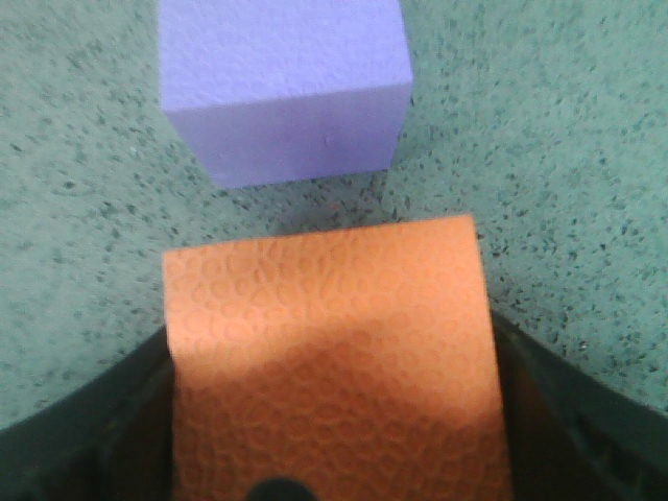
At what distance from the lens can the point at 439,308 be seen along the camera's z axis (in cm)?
9.6

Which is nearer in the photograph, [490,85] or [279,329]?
[279,329]

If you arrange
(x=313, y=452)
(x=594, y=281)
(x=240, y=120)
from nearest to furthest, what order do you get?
(x=313, y=452), (x=240, y=120), (x=594, y=281)

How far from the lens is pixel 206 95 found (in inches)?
4.81

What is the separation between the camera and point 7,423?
16.0 centimetres

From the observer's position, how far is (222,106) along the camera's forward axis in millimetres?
122

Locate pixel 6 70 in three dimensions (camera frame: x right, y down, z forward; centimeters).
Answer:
(-12.3, -5.9, 19.3)

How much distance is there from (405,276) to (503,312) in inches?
3.24

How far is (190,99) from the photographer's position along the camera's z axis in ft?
0.400

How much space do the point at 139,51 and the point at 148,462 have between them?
0.520 feet

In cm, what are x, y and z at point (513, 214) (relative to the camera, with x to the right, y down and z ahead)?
(6.1, -0.4, 17.5)

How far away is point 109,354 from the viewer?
6.49 inches

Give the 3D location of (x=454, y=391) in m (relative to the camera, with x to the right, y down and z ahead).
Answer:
(0.022, 0.030, 0.093)

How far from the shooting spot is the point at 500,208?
17.5 cm

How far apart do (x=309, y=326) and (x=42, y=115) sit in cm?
15.0

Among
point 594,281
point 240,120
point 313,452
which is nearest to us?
point 313,452

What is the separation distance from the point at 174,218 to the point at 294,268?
93 millimetres

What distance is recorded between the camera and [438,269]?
0.320 ft

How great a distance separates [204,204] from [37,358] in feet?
0.235

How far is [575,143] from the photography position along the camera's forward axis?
0.594ft

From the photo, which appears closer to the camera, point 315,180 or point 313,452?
point 313,452

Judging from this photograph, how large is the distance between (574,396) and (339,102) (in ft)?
0.270

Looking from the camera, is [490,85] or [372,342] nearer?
[372,342]
